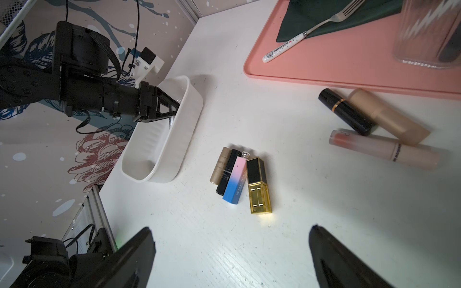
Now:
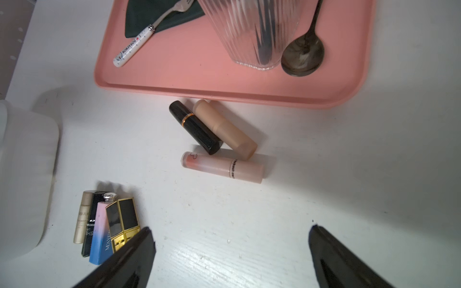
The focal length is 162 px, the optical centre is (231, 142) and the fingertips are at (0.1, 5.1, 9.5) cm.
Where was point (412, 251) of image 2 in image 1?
out of view
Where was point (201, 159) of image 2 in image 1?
[356, 137]
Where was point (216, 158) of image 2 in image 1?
[374, 138]
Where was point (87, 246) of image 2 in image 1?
[223, 186]
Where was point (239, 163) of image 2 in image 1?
[405, 147]
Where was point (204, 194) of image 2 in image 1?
[346, 171]
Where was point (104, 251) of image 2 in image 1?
[235, 194]
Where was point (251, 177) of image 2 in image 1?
[420, 163]
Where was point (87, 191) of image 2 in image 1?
[227, 147]
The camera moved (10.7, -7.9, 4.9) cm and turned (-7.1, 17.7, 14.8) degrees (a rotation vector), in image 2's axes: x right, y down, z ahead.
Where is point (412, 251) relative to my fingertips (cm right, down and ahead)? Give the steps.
Same point in image 1: out of view, so can't triangulate
Depth by eye ≈ 12.3 cm
Right of the camera ≈ 13.8 cm
Down from the camera ≈ 7.8 cm
From the fingertips = (right, down, depth) - fingertips = (13.8, 7.8, 12.3) - (0.1, 5.1, 9.5) = (13.7, 2.7, 2.8) cm
Between the fingers? no
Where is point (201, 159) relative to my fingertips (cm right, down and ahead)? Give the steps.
Same point in image 1: (356, 137)
Lens distortion: small
Corrected for the turn = (356, 137) rotated by (7.1, -17.7, -14.8) degrees = (285, 97)
Shift in x = 285 - 201 = 84 px
Pixels from centre = 285 - 231 = 54 px
Depth = (focal length × move right - pixels from centre × move ahead) / shift = (162 × 10.7 - 54 × 4.9) / 84 = (1733.4 - 264.6) / 84 = 1468.8 / 84 = 17.5 cm
Right of the camera = (x - centre x) × depth / focal length = (201 - 231) × 17.5 / 162 = -3.2 cm
Down from the camera = (y - centre y) × depth / focal length = (159 - 142) × 17.5 / 162 = 1.8 cm
From the fingertips = (right, down, depth) - fingertips = (-3.2, 1.8, 17.5) - (0.1, 5.1, 9.5) = (-3.3, -3.3, 8.0) cm
Between the fingers? no
